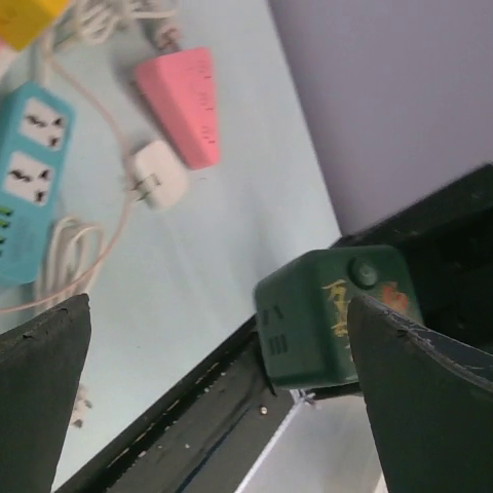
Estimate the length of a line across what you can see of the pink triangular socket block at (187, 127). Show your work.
Actual size ≈ 12.5 cm
Opposite edges: (170, 54), (197, 168)
Size in pixels = √((197 − 170)² + (168 − 54)²) = 117 px
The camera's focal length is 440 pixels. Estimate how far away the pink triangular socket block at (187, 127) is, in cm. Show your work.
Distance from the camera = focal length × actual size / size in pixels = 440 × 12.5 / 117 = 47.0 cm
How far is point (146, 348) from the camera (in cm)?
43.1
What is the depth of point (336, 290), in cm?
18.4
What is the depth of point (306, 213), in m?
0.74
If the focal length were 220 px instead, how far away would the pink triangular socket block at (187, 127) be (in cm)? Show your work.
Distance from the camera = focal length × actual size / size in pixels = 220 × 12.5 / 117 = 23.5 cm
